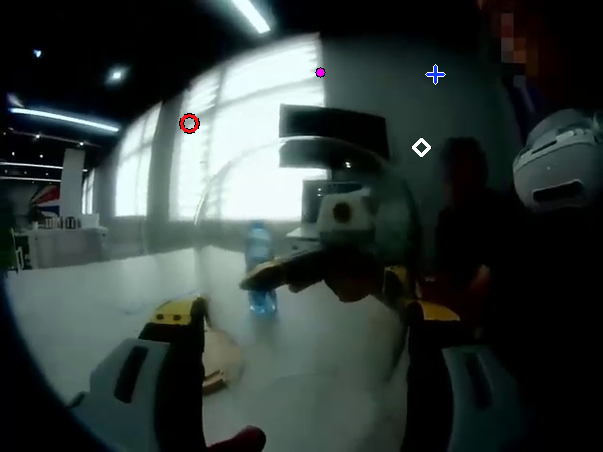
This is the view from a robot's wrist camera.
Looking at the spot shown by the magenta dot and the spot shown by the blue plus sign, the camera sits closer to the spot shown by the blue plus sign.
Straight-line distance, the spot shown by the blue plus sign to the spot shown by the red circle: 2498 mm.
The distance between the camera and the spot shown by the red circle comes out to 1830 mm.
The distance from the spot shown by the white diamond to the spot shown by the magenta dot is 1038 mm.
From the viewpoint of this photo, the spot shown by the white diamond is 1078 mm away.
